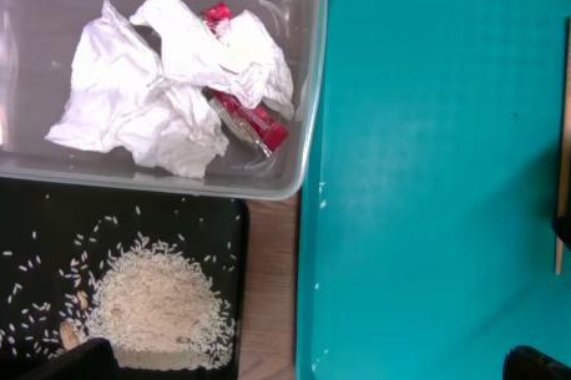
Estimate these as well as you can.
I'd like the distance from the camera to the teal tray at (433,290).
39.1 centimeters
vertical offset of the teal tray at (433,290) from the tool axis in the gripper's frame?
16.3 centimeters down
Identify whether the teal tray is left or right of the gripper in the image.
Right
